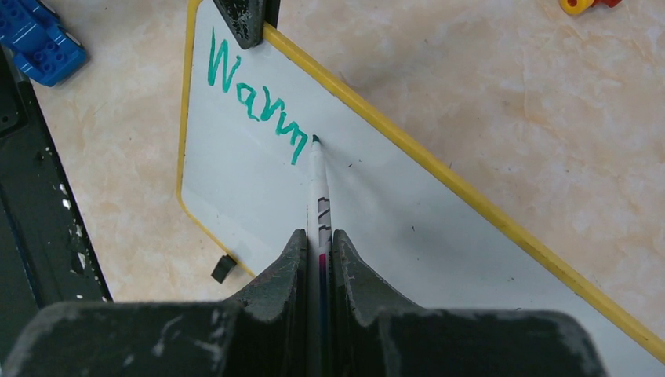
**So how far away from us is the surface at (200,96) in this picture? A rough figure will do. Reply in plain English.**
Around 0.21 m.

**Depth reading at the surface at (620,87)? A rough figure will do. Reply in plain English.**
The camera is 0.33 m from the surface at (620,87).

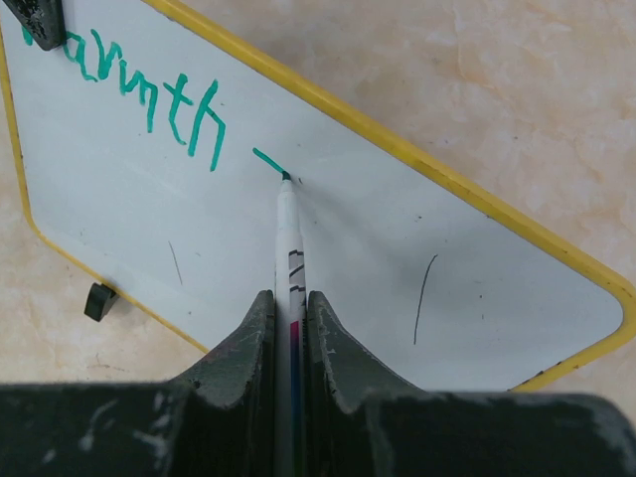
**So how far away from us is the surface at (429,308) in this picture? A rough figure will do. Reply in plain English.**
Around 0.19 m.

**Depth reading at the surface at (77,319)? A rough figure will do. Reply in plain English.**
The camera is 0.32 m from the surface at (77,319).

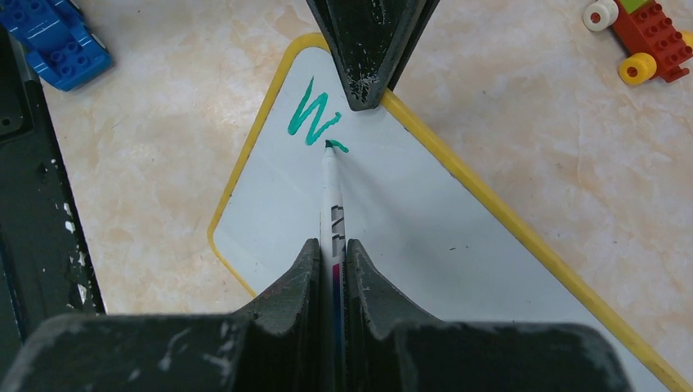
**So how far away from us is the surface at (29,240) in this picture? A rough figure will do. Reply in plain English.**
Around 0.31 m.

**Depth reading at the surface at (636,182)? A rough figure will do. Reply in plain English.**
The camera is 0.34 m from the surface at (636,182).

